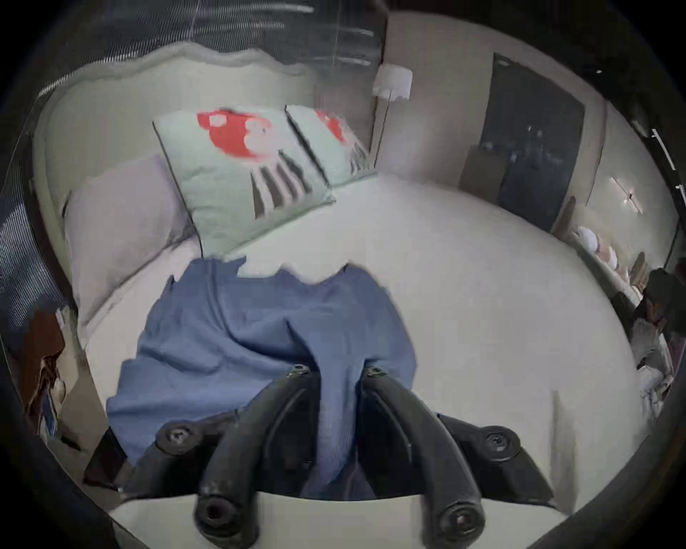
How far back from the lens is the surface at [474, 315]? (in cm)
29.2
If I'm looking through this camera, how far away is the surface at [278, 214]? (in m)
0.423
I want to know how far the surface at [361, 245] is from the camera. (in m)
0.424
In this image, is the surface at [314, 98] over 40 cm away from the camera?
Yes
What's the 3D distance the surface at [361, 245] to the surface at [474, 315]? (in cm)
26.1
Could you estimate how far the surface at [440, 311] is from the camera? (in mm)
296
